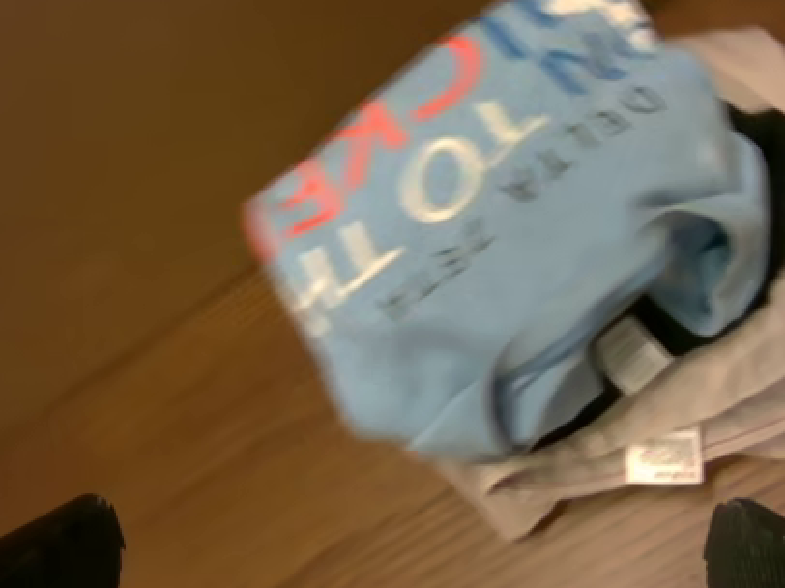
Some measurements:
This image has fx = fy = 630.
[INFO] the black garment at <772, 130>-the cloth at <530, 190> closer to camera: cloth
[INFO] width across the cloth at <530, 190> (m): 0.212
